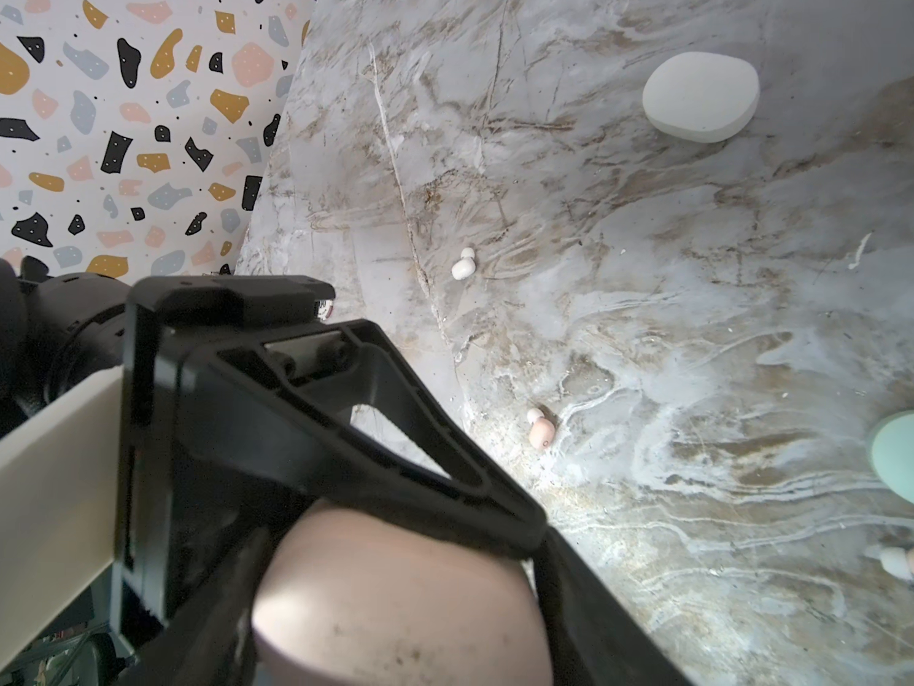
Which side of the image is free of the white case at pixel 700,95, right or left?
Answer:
Left
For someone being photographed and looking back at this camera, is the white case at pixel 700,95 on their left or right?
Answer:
Left
